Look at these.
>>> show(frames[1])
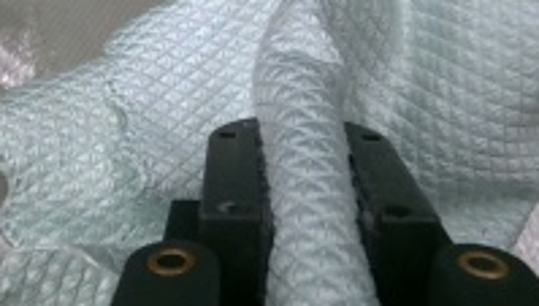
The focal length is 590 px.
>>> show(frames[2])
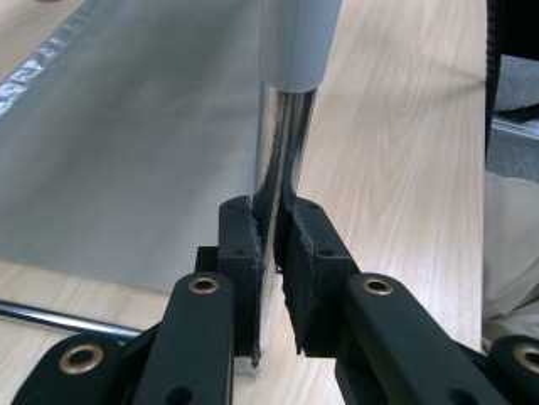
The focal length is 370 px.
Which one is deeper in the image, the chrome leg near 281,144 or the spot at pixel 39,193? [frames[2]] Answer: The spot at pixel 39,193 is farther.
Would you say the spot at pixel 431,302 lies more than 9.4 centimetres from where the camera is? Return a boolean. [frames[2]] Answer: true
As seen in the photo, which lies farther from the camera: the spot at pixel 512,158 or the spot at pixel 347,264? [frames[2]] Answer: The spot at pixel 512,158, by depth.
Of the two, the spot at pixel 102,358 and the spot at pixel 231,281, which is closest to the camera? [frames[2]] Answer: The spot at pixel 102,358 is closer to the camera.
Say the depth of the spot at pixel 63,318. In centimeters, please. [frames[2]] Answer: The depth is 19.8 centimetres.
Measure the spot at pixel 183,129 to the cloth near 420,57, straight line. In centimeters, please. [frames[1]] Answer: Roughly 6.7 centimetres in a straight line.
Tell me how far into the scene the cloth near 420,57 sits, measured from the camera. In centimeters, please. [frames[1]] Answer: That's 16.1 centimetres.
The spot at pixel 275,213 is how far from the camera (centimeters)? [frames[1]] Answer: That's 8.8 centimetres.
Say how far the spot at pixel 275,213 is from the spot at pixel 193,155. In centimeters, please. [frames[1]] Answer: It comes to 6.6 centimetres.
